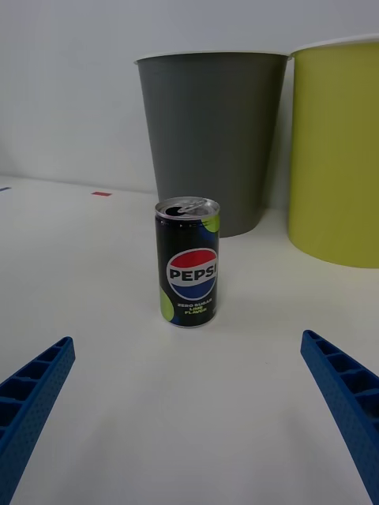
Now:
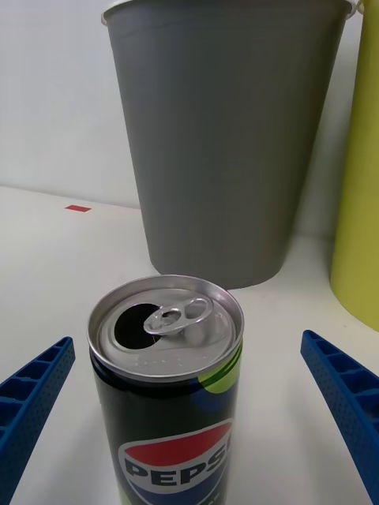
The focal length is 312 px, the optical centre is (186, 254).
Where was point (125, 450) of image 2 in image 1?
[170, 263]
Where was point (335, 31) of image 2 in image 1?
[277, 72]
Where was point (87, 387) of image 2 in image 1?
[134, 281]
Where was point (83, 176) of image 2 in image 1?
[104, 169]
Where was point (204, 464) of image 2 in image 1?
[204, 270]
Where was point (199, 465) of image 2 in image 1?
[202, 270]
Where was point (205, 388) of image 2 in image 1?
[204, 226]
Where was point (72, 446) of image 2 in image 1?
[132, 302]
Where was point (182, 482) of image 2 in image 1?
[195, 279]
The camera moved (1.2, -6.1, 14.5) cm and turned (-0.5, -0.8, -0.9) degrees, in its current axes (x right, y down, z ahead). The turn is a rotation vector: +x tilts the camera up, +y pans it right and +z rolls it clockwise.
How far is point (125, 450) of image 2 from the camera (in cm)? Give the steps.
Match in image 1: (170, 263)
Lens distortion: small
Corrected for the turn = (170, 263) rotated by (0.5, 0.8, 0.9) degrees = (174, 260)
Shift in y = 260 - 450 = -190 px
Pixels from centre = 260 - 254 = 6 px
Depth = (focal length * move down - pixels from centre * move ahead) / shift = (312 * (-6.1) - 6 * 14.5) / (-190) = (-1903.2 - 87) / (-190) = -1990.2 / (-190) = 10.5 cm
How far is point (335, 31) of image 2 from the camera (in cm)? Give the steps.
Match in image 1: (277, 72)
Lens distortion: too large to triangulate
Depth by eye ≈ 21.8 cm
